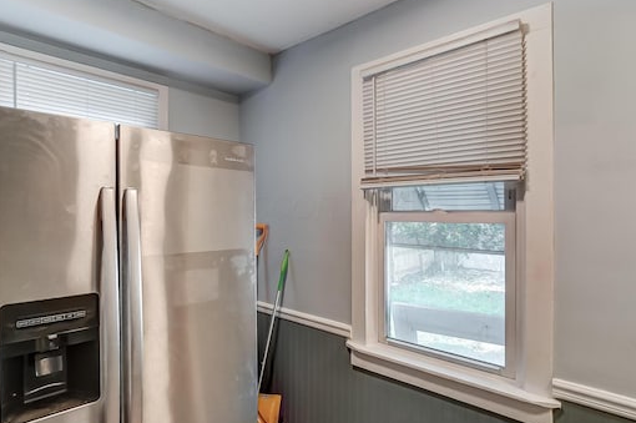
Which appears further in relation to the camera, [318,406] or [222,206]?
[318,406]

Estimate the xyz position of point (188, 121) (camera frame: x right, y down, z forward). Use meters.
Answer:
(-0.84, -0.59, 2.36)

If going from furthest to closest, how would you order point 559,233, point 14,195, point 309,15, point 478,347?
point 309,15 → point 478,347 → point 559,233 → point 14,195

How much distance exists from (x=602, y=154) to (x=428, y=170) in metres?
0.63

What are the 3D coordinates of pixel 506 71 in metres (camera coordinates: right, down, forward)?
(0.73, -0.54, 1.36)

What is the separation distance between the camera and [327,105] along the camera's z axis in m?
2.02

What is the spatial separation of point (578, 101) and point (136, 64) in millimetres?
2175

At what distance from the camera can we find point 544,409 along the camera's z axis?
4.17 feet

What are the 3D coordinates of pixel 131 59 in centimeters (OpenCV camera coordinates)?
(-103, -85, 202)

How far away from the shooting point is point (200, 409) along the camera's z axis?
1423mm

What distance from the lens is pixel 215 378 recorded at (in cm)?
146

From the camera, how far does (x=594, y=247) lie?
1.19 m

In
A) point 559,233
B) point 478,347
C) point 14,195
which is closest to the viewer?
point 14,195

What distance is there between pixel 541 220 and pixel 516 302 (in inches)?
13.8

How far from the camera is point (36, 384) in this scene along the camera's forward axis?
3.72 feet

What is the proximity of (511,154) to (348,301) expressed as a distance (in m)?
1.07

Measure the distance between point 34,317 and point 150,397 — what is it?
1.54 feet

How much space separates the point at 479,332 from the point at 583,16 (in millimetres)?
1255

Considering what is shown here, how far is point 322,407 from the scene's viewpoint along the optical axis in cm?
204

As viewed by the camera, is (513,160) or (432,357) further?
(432,357)

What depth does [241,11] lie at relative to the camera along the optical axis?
5.98 feet

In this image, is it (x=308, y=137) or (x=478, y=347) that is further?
(x=308, y=137)

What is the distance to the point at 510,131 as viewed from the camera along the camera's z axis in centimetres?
136
